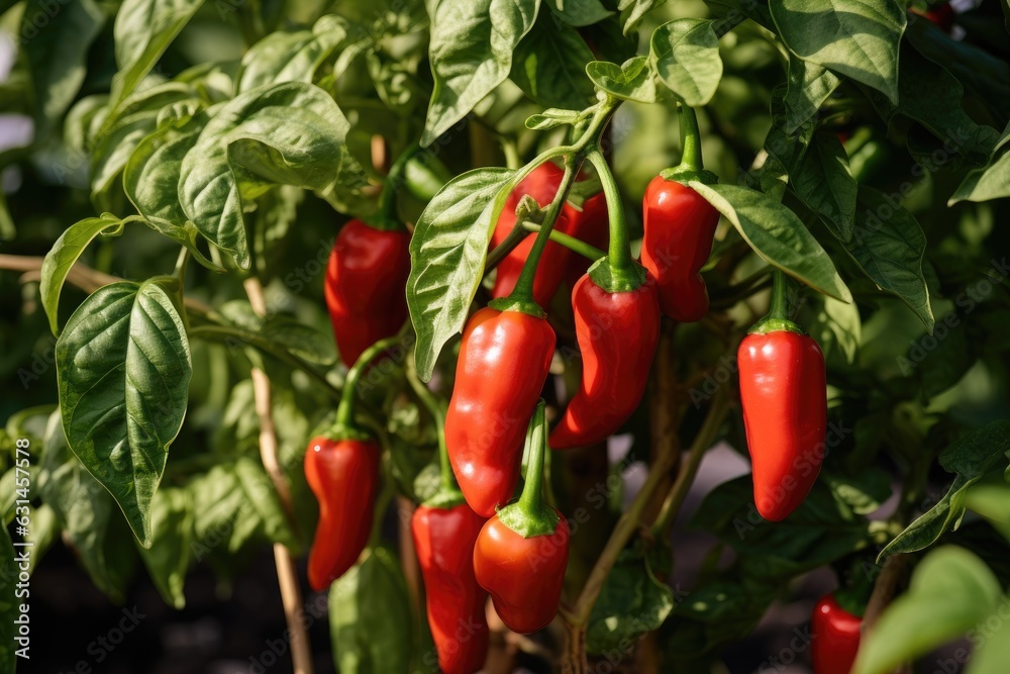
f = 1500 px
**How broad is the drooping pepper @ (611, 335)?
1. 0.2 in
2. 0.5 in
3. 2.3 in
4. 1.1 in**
4

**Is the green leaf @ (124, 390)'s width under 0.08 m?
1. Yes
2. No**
1

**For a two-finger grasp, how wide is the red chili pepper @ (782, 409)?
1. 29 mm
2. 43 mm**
1

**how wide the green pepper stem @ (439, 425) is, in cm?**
0.4 cm

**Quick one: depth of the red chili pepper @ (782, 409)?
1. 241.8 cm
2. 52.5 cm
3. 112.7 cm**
2

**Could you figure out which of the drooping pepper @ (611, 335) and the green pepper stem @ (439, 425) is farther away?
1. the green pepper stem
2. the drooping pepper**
1

